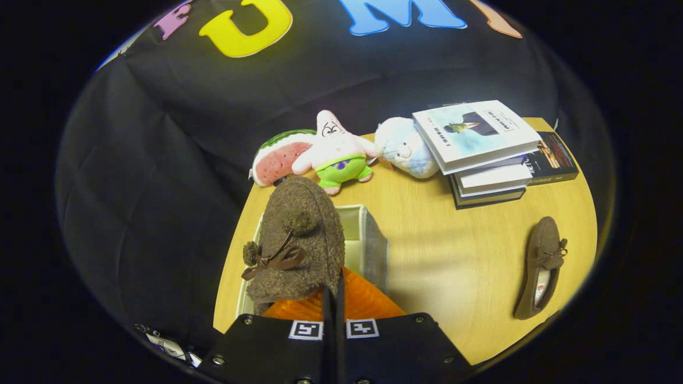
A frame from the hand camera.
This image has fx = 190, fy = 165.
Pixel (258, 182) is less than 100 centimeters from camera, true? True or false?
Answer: True.
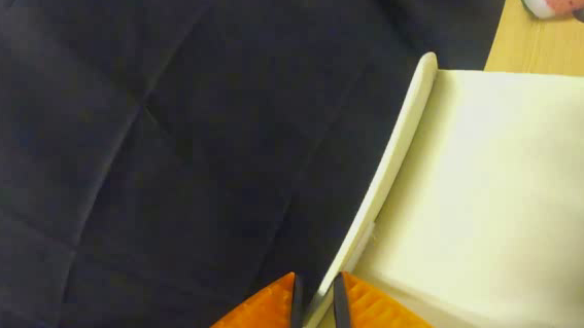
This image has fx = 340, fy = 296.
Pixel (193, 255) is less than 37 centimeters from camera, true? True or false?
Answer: False.
